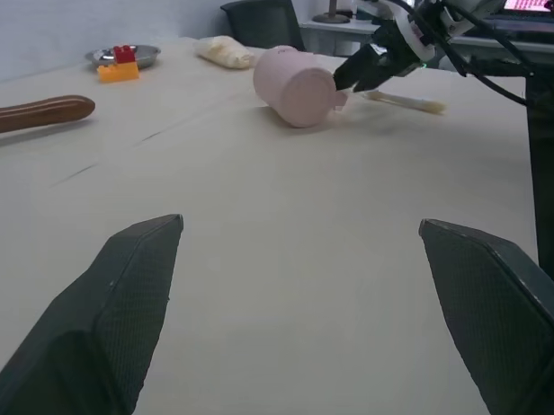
As for point (129, 302) and point (206, 16), the farther away is point (206, 16).
The scene depth at point (166, 6) is 0.842 metres.
From the viewpoint of this photo, point (120, 56) is 0.613 metres away.
The distance from the camera to point (92, 350) is 0.057 metres.
Measured from the camera, point (452, 6) is 0.363 metres away.
